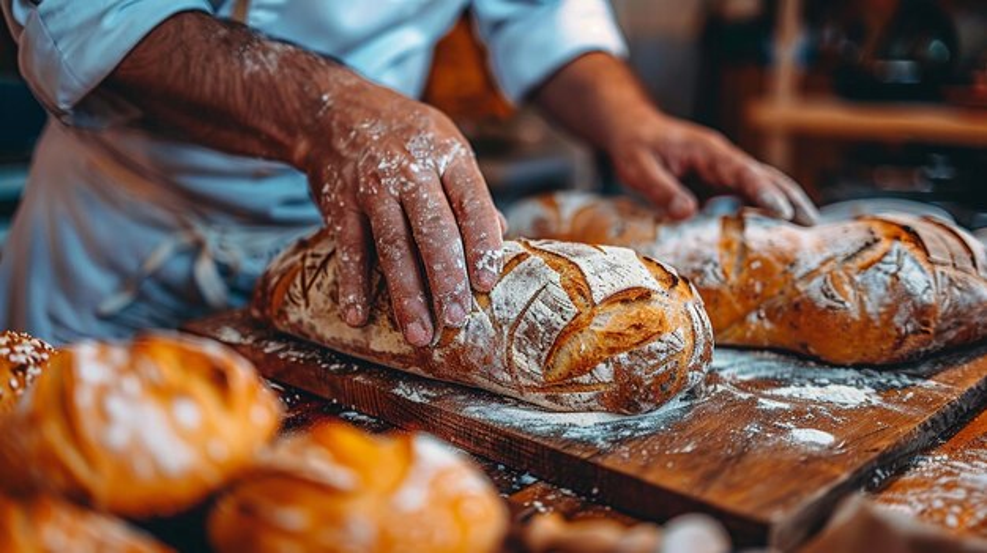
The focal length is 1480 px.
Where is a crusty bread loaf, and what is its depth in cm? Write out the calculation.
Location: (521, 325)
Opposite edges: (256, 303), (710, 344)
Size in pixels = sqrt((710 - 256)^2 + (344 - 303)^2) = 456 px
Actual size: about 27.0 cm
Distance = focal length * actual size / size in pixels = 1480 * 27.0 / 456 = 87.6 cm
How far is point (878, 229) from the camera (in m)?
0.994
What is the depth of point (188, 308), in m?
1.138
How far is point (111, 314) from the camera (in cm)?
112.1
